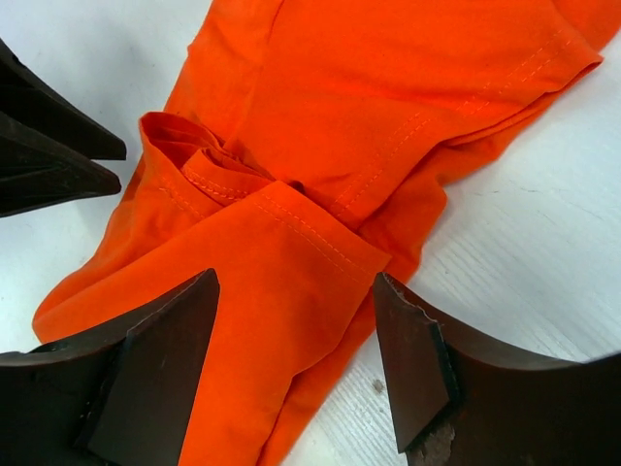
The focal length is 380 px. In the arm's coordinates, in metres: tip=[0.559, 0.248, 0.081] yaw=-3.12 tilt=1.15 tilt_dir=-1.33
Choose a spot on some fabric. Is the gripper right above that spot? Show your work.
Fabric: pixel (317, 125)
Spot straight below the gripper: (332, 288)
Gap right in the image ≈ -0.004 m
Gap up in the image ≈ 0.083 m
Image right, in the arm's axes = (cos(yaw), sin(yaw)) = (cos(-3.12), sin(-3.12)) = (-1.000, -0.022)
Image up, in the arm's axes = (-sin(yaw), cos(yaw)) = (0.022, -1.000)
Move = gap right * image right + gap up * image up = -0.004 * (-1.000, -0.022) + 0.083 * (0.022, -1.000) = (0.006, -0.083) m
Target = tip + move = (0.559, 0.248) + (0.006, -0.083) = (0.565, 0.165) m
Distance to move = sqrt(0.006^2 + (-0.083)^2) = 0.083 m
Lined up (within 0.02 m)? 0.083 >= 0.02, so no
